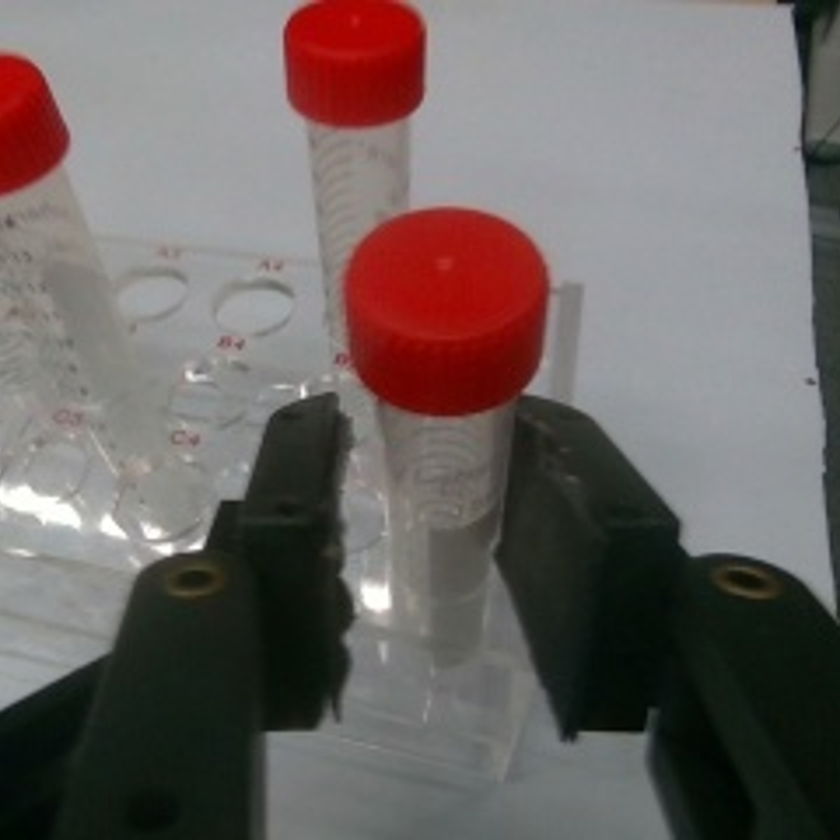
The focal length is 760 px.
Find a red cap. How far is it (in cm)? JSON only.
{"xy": [446, 274], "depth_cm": 6.2}
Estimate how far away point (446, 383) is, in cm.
6.2
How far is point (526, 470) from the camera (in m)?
0.087
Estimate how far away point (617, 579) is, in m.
0.073
